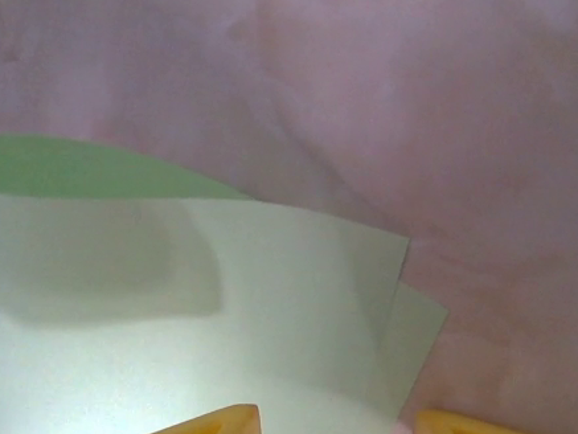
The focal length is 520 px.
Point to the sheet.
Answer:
(180, 308)

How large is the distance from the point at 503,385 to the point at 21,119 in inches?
6.05

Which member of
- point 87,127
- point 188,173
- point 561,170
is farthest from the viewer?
point 87,127

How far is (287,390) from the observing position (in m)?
0.100

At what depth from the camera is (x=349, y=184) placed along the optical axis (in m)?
0.093

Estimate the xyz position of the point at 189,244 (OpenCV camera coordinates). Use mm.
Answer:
(-20, 6, 106)

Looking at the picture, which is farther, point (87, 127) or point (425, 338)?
point (87, 127)

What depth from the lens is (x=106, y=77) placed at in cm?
13.5

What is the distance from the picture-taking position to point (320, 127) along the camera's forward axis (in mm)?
96

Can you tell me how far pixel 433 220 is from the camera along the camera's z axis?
0.084 m

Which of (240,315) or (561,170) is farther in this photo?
(240,315)

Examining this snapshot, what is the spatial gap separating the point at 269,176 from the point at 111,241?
0.036m

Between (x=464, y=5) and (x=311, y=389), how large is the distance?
0.072m

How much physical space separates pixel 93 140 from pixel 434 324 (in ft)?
0.335

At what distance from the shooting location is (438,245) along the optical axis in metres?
0.084

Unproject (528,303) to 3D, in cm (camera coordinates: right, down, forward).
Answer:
(3.6, 1.3, 7.6)

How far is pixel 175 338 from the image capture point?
0.108 meters

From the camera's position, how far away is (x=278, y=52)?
0.100 m
